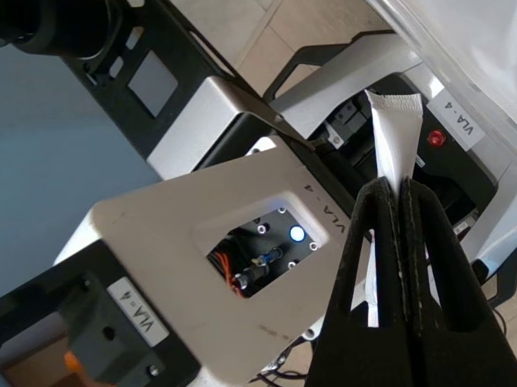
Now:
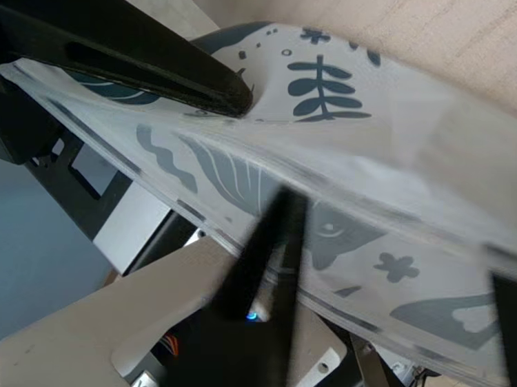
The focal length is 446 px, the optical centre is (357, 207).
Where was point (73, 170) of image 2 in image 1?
[129, 90]
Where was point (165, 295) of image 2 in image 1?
[232, 193]
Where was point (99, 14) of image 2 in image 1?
out of view
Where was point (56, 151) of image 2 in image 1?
[114, 69]
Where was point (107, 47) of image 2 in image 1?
out of view
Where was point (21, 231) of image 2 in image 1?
[59, 167]
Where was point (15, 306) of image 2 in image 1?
[49, 243]
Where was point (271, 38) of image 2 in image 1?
out of view
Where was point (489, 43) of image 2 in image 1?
out of view
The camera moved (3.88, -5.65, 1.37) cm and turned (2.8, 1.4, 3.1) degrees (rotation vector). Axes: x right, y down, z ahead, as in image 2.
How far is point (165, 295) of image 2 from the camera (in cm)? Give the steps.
Same point in image 1: (232, 193)
Lens distortion: small
With the camera's turn undone = (232, 193) rotated by (-2.8, -1.4, -3.1) degrees = (220, 222)
Shift in y = 222 - 295 = -73 px
Pixels from centre = 222 - 207 = 15 px
Depth = (focal length * move down - pixels from centre * move ahead) / shift = (446 * (-5.65) - 15 * 1.37) / (-73) = (-2519.9 - 20.55) / (-73) = -2540.45 / (-73) = 34.8 cm
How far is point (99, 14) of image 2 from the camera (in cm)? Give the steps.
Same point in image 1: out of view, so can't triangulate
Estimated depth ≈ 13.5 cm
